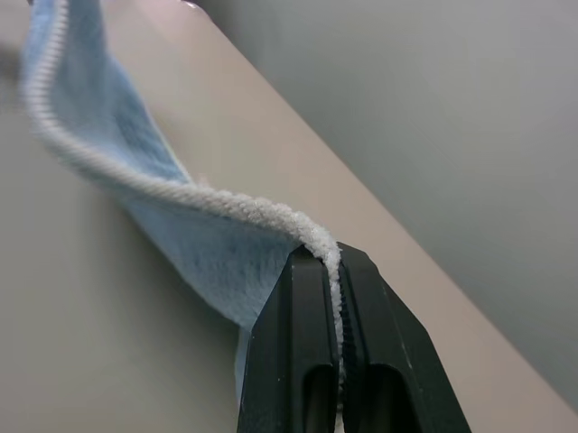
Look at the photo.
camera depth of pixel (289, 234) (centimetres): 8.8
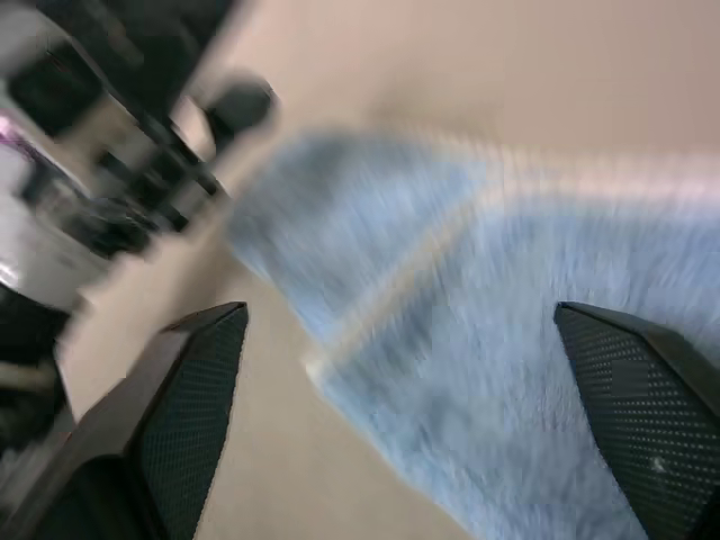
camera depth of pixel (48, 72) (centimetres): 18.1
